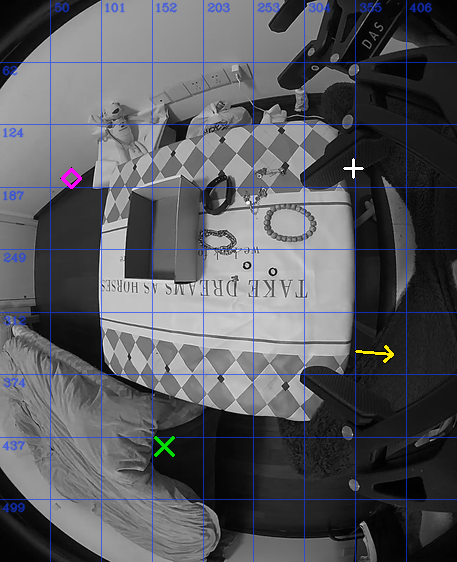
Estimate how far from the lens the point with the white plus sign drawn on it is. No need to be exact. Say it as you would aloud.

Eight centimetres.

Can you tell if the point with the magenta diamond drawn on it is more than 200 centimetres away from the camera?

No.

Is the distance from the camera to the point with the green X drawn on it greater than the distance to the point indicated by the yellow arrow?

Yes.

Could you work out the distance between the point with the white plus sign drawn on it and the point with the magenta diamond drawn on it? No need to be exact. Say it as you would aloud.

One hundred seventy-eight centimetres.

